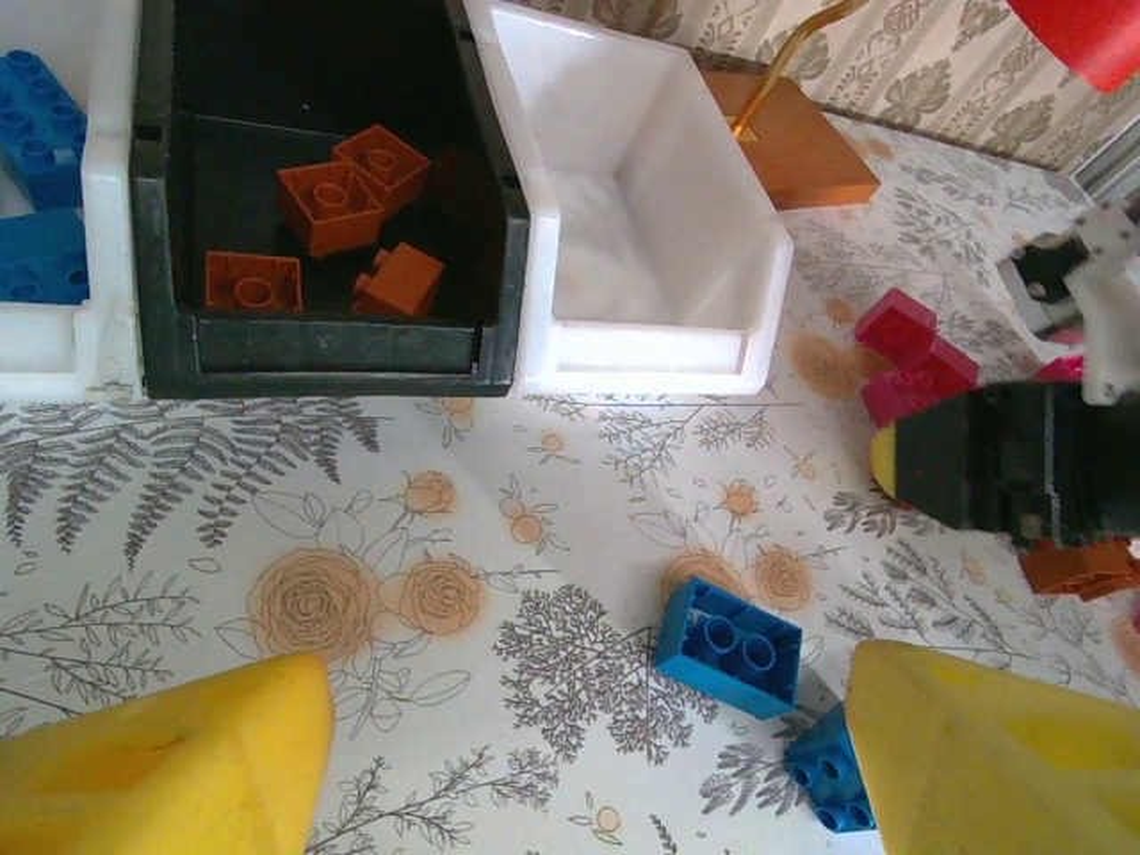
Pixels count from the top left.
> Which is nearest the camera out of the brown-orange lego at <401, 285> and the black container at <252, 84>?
The brown-orange lego is in front.
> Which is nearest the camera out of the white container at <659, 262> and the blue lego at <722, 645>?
The blue lego is in front.
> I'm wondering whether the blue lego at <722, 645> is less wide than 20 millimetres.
Nope
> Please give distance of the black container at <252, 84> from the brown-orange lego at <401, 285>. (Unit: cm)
Roughly 13.3 centimetres in a straight line.
